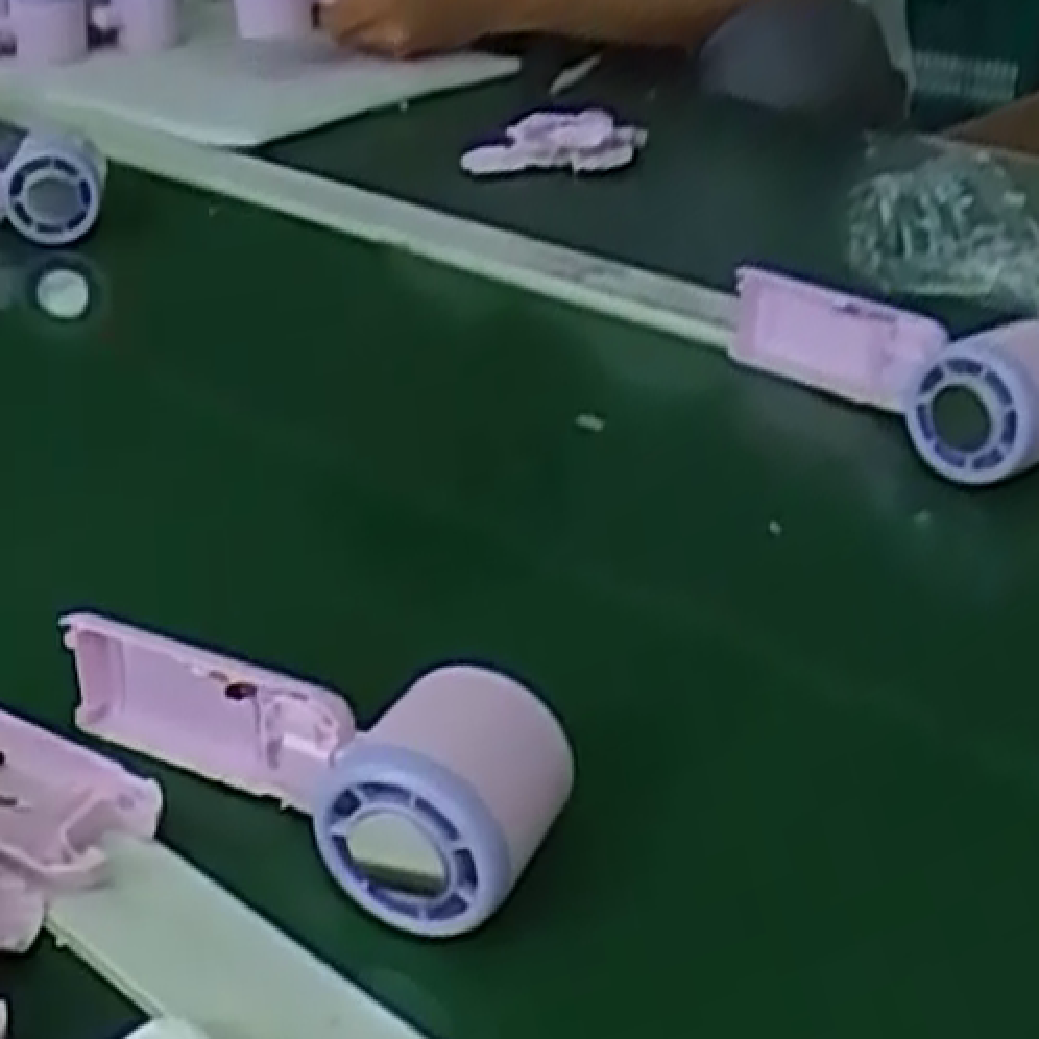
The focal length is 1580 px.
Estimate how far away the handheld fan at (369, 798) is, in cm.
47.0
